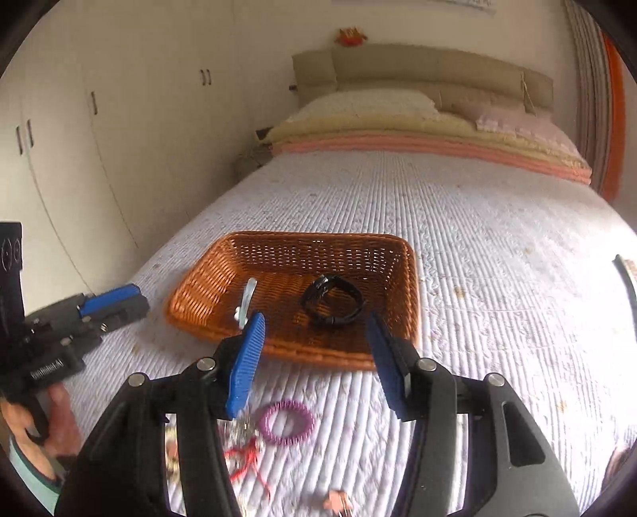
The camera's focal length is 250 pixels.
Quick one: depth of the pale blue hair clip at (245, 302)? ~0.303 m.
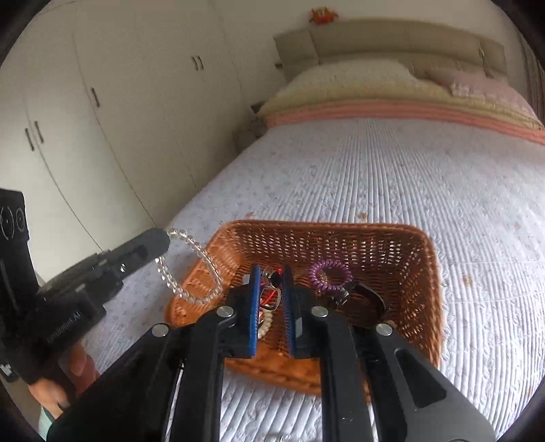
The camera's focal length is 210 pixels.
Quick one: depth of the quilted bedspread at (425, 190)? ~0.337 m.
